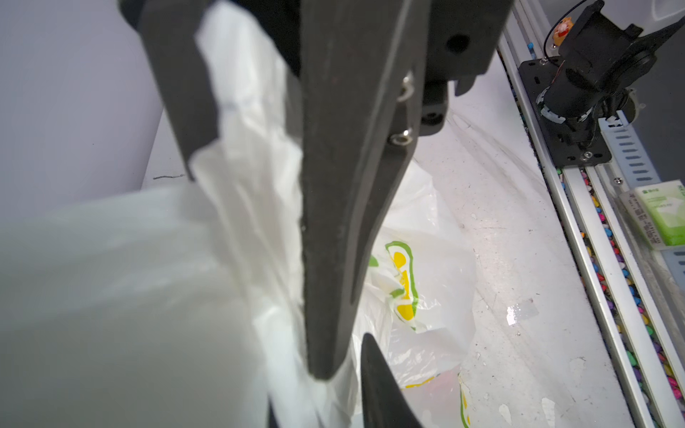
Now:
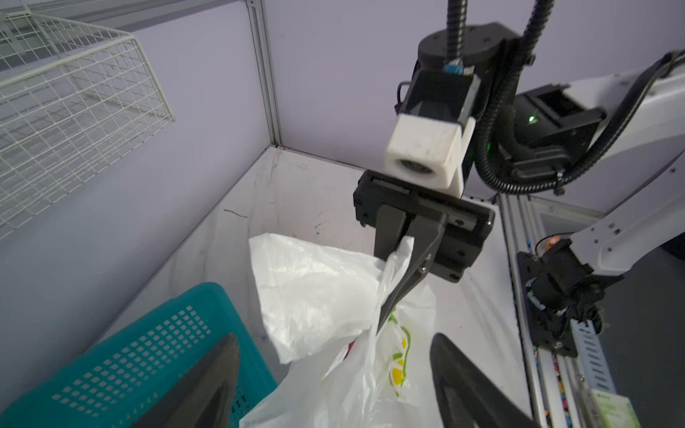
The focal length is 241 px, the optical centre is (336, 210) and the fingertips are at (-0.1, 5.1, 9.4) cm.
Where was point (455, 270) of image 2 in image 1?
[437, 104]
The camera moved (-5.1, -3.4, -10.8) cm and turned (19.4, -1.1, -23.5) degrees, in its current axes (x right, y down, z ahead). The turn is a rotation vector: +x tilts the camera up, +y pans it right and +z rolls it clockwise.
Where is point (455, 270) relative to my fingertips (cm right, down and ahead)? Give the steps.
Same point in image 1: (437, 104)
Lens distortion: small, but non-square pixels can throw off triangulation
Depth ≈ 19.6 cm
Right of the camera ≈ 9.7 cm
Down from the camera ≈ 4.6 cm
Offset = (right, down, depth) − fingertips = (9.7, 4.6, 19.6) − (-0.1, 5.1, 9.4) = (9.8, -0.5, 10.2) cm
Between the fingers? no
